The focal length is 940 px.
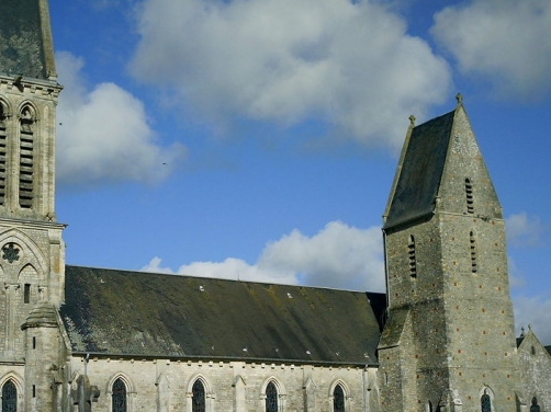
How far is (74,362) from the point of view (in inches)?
1502

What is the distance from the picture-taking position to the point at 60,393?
38.0m

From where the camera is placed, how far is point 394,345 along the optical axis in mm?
46183

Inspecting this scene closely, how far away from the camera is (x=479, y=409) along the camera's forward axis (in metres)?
44.2

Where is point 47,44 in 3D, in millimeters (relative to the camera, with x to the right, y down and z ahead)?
(-10937, -7777, 44966)

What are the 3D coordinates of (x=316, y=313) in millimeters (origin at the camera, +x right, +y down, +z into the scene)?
(2151, 5656, 49113)

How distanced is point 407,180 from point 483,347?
9.81 metres

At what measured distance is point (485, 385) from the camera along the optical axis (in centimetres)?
4486

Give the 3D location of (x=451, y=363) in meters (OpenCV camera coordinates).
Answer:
(8.18, 7.33, 43.87)

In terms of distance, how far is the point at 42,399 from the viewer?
38.2 metres

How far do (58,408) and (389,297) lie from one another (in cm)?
1882

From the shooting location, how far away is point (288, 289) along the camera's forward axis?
50461 mm

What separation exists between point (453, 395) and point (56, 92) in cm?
2325

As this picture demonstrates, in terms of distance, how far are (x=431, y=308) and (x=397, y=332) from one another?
2188mm

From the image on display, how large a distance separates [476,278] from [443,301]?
2543 millimetres

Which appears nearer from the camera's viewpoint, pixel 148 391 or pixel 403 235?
pixel 148 391

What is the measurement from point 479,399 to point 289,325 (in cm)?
975

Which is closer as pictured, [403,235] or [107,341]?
[107,341]

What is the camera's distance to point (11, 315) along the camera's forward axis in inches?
1579

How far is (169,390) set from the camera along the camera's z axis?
40508 millimetres
